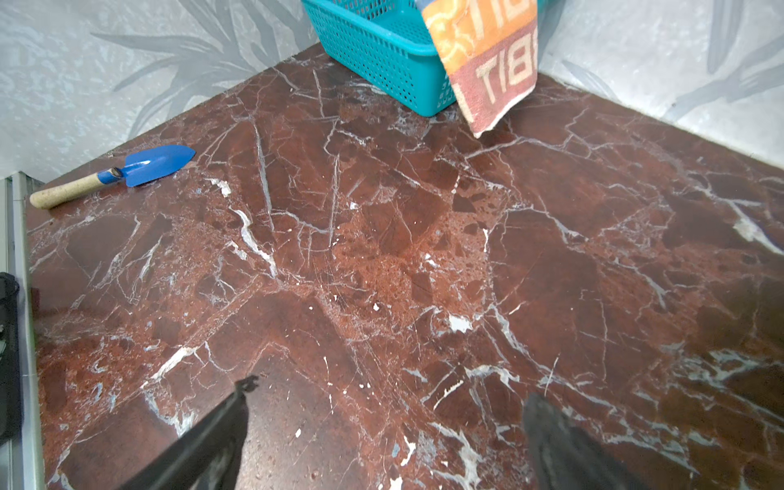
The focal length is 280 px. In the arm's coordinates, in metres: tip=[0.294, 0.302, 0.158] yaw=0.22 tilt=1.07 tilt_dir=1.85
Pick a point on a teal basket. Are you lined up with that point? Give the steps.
Teal basket: pixel (374, 34)
Spot straight below the gripper: (400, 428)
Error right in the picture ≈ -0.009 m
Error up in the picture ≈ 0.374 m
Picture right, in the arm's axes = (cos(yaw), sin(yaw)) = (cos(0.22), sin(0.22)) = (0.976, 0.218)
Picture up, in the arm's axes = (-sin(yaw), cos(yaw)) = (-0.218, 0.976)
Move = error right × picture right + error up × picture up = -0.009 × (0.976, 0.218) + 0.374 × (-0.218, 0.976) = (-0.090, 0.363) m
Target = tip + move = (0.294, 0.302) + (-0.090, 0.363) = (0.204, 0.665) m
Length of the move = √((-0.090)² + 0.363²) = 0.374 m
Lined up (within 0.02 m)? 0.374 ≥ 0.02, so no
